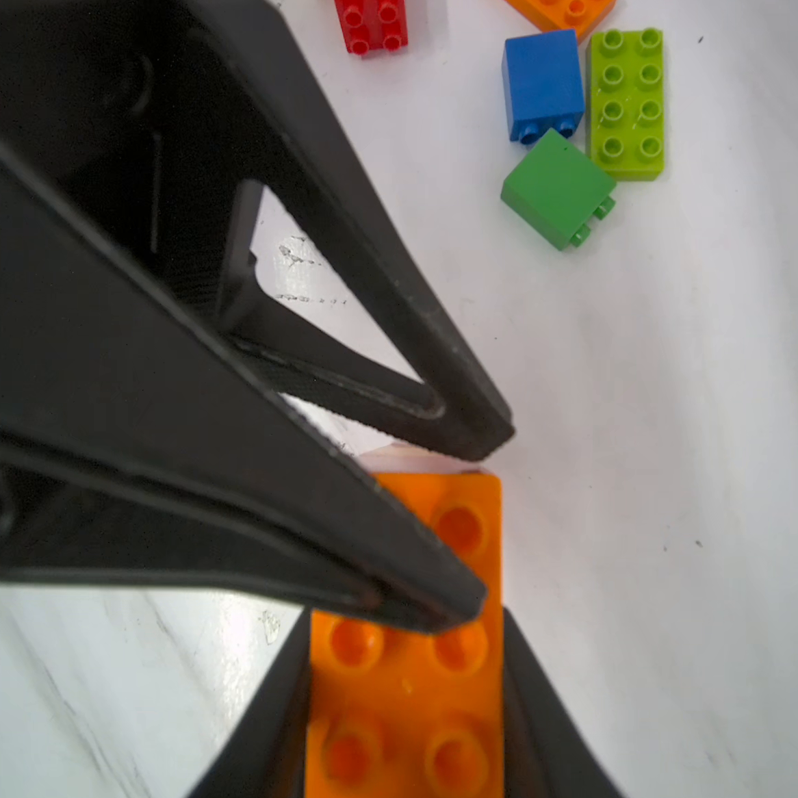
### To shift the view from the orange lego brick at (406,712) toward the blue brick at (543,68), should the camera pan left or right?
Right

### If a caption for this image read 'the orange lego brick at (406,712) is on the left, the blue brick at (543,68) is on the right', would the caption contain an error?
No

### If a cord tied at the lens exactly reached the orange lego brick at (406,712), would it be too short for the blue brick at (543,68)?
Yes

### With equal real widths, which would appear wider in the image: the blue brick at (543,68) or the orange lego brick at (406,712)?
The orange lego brick

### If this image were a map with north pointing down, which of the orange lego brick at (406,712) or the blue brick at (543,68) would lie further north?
The orange lego brick

